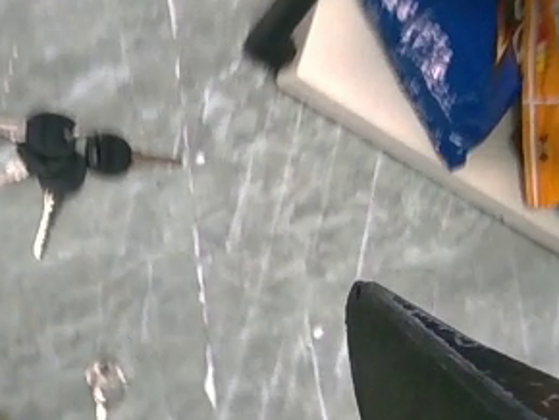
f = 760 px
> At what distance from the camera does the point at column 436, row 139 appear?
53.2 cm
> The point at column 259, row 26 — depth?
47.8 cm
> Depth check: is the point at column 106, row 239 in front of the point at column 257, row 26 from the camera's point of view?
yes
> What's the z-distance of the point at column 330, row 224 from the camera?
52.1 cm
